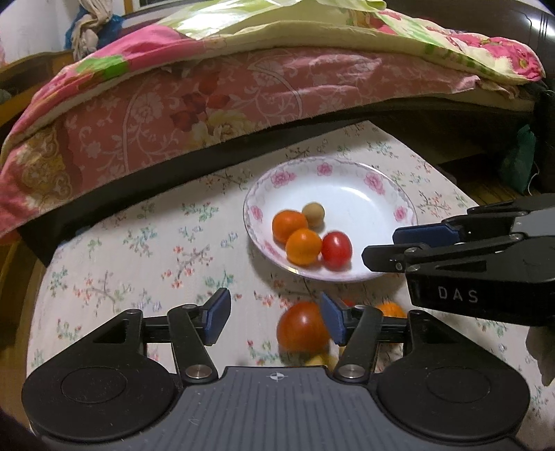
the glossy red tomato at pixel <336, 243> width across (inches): 1
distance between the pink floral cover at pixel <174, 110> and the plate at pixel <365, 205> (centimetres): 27
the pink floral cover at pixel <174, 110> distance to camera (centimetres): 28
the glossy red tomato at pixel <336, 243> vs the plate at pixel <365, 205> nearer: glossy red tomato
